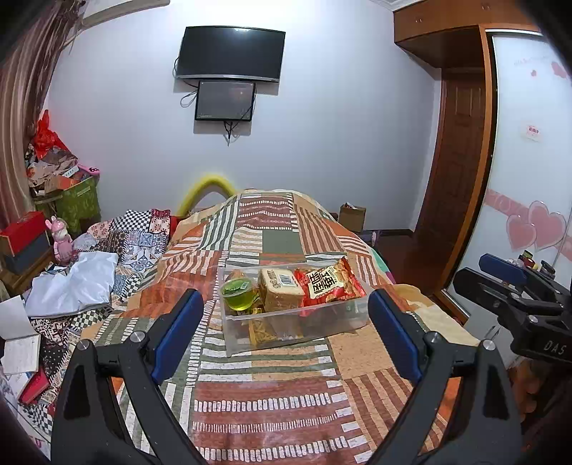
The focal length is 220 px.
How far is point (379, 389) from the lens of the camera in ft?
0.74

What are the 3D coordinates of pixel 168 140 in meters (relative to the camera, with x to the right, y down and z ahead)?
(-0.841, -0.644, 1.301)

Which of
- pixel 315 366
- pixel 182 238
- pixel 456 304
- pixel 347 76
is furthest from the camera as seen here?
pixel 347 76

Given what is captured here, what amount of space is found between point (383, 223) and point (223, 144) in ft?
5.59

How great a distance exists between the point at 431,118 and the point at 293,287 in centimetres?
246.1

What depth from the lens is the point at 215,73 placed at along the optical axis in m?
1.13

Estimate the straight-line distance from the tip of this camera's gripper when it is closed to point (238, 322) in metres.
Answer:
0.17

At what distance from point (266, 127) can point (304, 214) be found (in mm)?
992

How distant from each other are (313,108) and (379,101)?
648 millimetres

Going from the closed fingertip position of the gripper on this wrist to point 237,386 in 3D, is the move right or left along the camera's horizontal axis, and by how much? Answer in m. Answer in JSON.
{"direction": "left", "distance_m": 0.065}

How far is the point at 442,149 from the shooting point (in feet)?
5.59

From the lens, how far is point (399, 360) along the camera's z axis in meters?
0.07

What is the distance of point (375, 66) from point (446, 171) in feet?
3.92

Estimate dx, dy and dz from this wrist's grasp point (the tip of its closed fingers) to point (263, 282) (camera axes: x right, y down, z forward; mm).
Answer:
(-34, 39, 182)

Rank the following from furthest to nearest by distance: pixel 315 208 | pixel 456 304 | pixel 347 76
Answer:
1. pixel 347 76
2. pixel 456 304
3. pixel 315 208

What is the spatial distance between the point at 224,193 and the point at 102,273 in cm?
111.6

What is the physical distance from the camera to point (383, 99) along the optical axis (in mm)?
1557

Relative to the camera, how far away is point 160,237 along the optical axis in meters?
0.88

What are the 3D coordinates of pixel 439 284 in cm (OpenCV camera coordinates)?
(107.1, 37.3, 124.6)

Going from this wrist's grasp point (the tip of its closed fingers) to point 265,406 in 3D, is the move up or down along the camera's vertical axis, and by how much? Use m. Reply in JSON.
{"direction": "down", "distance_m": 0.178}

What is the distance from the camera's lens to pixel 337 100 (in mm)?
1486

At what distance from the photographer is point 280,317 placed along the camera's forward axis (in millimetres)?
283

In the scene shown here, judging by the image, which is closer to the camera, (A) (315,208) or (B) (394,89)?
(A) (315,208)

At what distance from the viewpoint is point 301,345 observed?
1.027 ft

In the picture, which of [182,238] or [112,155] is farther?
[112,155]

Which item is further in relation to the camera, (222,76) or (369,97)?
(369,97)

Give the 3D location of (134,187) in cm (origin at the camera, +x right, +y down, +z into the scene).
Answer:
(-115.6, -32.8, 135.7)
